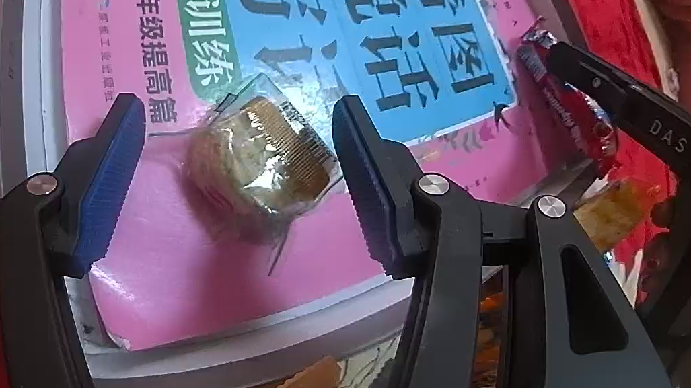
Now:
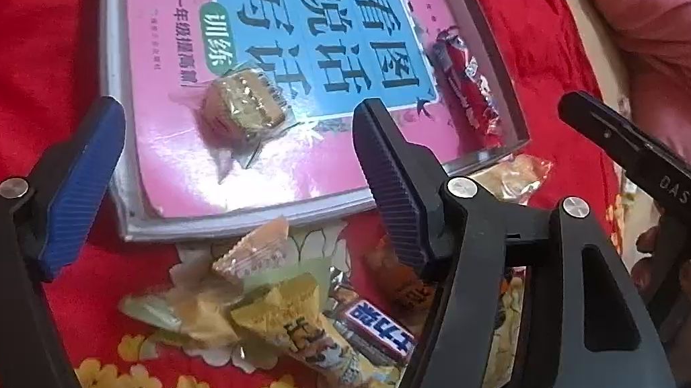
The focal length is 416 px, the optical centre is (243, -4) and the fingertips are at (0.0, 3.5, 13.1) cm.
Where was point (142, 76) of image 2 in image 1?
[83, 113]
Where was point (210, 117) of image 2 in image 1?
[202, 184]
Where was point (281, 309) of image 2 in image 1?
out of view
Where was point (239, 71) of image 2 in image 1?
[246, 99]
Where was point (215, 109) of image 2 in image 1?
[209, 173]
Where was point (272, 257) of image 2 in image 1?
out of view
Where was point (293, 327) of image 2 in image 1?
out of view
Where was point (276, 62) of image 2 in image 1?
[303, 71]
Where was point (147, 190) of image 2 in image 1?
[102, 314]
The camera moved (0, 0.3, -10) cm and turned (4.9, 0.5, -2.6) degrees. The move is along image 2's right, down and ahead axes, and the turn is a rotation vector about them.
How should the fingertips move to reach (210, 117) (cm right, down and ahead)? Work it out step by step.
In image 1: (202, 184)
Lens distortion: large, but it mostly cancels out here
Corrected for the turn = (202, 184) rotated by (-4.9, -0.5, 2.6) degrees = (187, 227)
Shift in y = 227 - 117 = 110 px
Pixels from centre = 227 - (-4) = 231 px
Depth = (focal length * move down - pixels from centre * move ahead) / shift = (416 * 0.3 - 231 * (-10)) / 110 = (124.8 - (-2310)) / 110 = 2434.8 / 110 = 22.1 cm
Right of the camera ≈ -1.8 cm
Down from the camera ≈ 6.7 cm
From the fingertips = (right, down, depth) - fingertips = (-1.8, 6.7, 22.1) - (0.0, 3.5, 13.1) = (-1.8, 3.2, 9.0) cm
Between the fingers? no
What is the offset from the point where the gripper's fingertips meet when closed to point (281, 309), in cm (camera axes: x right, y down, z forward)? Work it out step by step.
In image 1: out of view, so can't triangulate
Depth ≈ 14.3 cm
Right of the camera ≈ 1.7 cm
Down from the camera ≈ 13.7 cm
From the fingertips = (right, down, depth) - fingertips = (1.7, 13.7, 14.3) - (0.0, 3.5, 13.1) = (1.7, 10.2, 1.2) cm
Between the fingers? no
